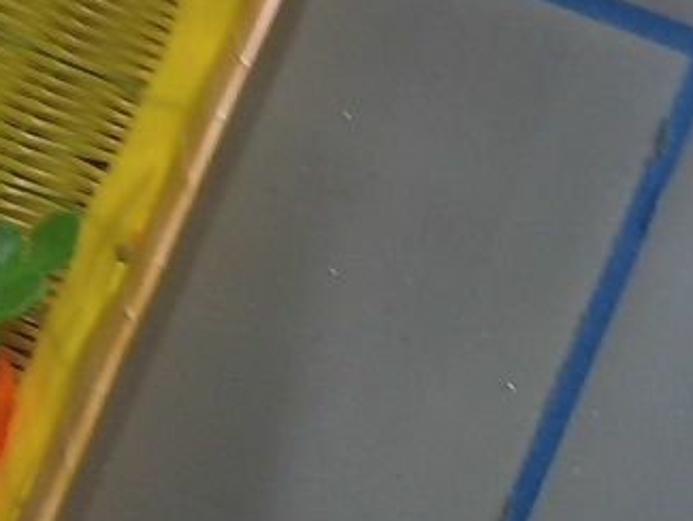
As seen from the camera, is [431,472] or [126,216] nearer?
[126,216]

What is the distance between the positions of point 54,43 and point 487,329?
7.30 inches

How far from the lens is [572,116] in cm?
34.7

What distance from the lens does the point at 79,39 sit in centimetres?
34.9

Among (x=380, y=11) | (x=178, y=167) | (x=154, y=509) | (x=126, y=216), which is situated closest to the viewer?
(x=178, y=167)

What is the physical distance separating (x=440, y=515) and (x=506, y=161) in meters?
0.13

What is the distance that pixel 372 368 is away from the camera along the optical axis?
1.184ft

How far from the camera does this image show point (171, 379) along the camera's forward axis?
364 millimetres

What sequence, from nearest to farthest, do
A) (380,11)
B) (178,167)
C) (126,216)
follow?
(178,167) < (126,216) < (380,11)

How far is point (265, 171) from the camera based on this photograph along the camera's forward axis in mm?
353

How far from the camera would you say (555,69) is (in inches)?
13.61

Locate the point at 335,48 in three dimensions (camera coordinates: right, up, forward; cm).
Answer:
(-0.4, 7.6, 34.7)

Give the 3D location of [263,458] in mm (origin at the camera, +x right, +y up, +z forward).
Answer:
(-30, -72, 367)

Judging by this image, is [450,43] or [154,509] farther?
[154,509]

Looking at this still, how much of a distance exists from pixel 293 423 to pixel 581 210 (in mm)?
130

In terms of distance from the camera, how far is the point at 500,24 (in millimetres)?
344

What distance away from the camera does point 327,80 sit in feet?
1.14

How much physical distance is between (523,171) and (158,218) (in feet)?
0.44

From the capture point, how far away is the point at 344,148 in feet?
1.15

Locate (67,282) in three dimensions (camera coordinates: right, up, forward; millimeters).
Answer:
(-97, -8, 345)

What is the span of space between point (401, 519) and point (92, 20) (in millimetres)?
212
